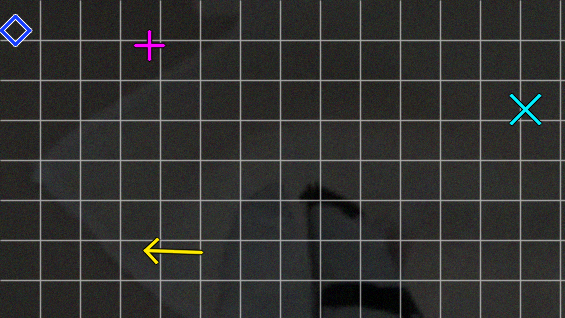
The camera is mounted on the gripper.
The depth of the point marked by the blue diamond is 235 mm.
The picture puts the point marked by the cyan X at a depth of 185 mm.
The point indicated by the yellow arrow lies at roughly 219 mm from the camera.
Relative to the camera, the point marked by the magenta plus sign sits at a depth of 234 mm.
